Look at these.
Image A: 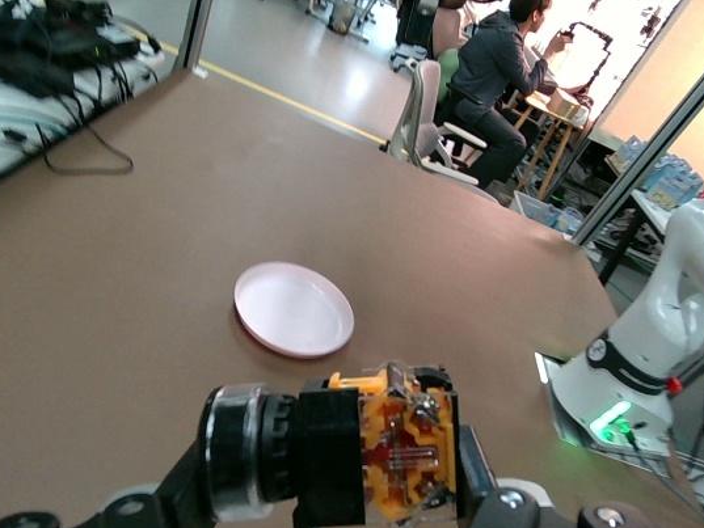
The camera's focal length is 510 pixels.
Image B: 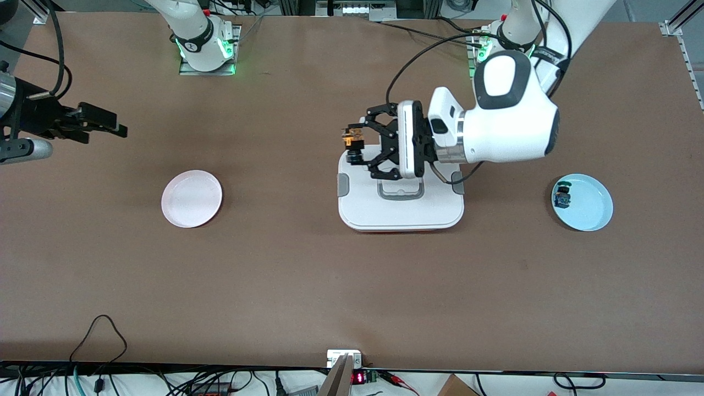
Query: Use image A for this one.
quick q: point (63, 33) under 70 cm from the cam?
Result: nope
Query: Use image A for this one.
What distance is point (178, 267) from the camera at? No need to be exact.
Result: 77 cm
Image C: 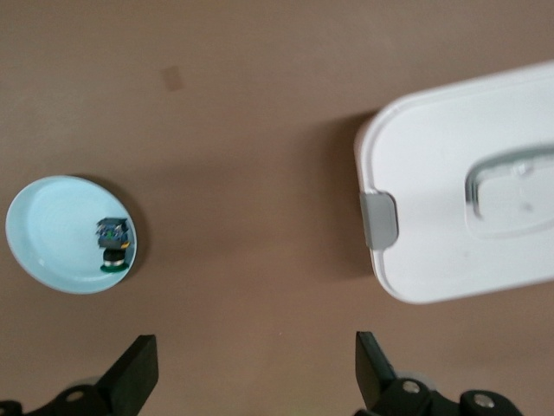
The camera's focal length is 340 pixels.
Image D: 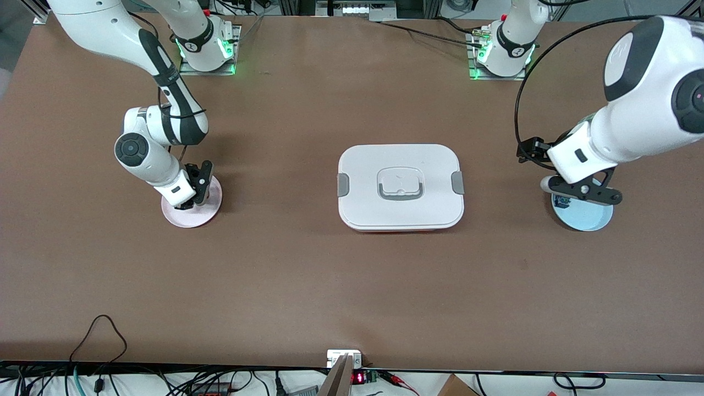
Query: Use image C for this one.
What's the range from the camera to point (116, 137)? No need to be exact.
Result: 47 cm
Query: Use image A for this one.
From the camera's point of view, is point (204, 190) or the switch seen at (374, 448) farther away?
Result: point (204, 190)
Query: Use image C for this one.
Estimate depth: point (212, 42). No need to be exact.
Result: 44 cm
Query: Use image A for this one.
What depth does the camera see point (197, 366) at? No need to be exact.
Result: 65 cm
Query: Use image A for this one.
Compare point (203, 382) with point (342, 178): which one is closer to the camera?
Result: point (203, 382)
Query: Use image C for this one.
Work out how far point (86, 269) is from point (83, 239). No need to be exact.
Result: 5 cm
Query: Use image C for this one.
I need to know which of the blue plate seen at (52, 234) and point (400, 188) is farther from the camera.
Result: the blue plate seen at (52, 234)
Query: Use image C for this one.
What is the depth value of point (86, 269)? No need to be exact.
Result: 53 cm
